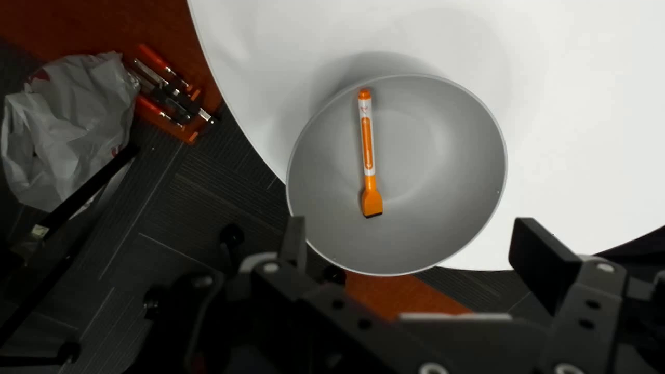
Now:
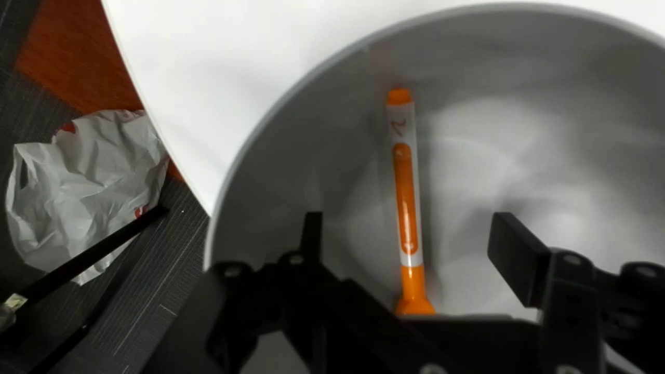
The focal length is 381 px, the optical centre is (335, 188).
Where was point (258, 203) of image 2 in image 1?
[307, 147]
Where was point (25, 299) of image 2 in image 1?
[47, 228]
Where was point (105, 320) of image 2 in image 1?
[87, 250]
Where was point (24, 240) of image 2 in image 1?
[16, 182]
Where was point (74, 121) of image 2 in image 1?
[45, 69]
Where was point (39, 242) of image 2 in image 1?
[30, 182]
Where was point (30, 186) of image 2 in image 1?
[16, 133]
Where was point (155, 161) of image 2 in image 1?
[126, 103]
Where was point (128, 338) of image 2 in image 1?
[111, 264]
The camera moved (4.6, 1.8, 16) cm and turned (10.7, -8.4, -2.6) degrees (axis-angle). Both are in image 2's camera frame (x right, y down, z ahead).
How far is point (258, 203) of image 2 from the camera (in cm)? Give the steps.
Match in image 1: (307, 147)
Lens distortion: small
Without the rotation = (307, 147) rotated by (-10.7, 8.4, 2.6) degrees = (363, 219)
Shift in x = 363 - 258 = 105 px
Pixels from centre = 363 - 335 = 28 px
Depth = (focal length × move right - pixels from centre × move ahead) / shift = (381 × 4.6 - 28 × 16) / 105 = (1752.6 - 448) / 105 = 1304.6 / 105 = 12.4 cm
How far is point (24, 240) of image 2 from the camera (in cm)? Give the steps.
Match in image 1: (16, 182)
Lens distortion: small
Without the rotation = (16, 182) rotated by (-10.7, 8.4, 2.6) degrees = (98, 239)
Shift in x = 98 - 24 = 74 px
Pixels from centre = 98 - 335 = -237 px
Depth = (focal length × move right - pixels from centre × move ahead) / shift = (381 × 4.6 - (-237) × 16) / 74 = (1752.6 - (-3792)) / 74 = 5544.6 / 74 = 74.9 cm
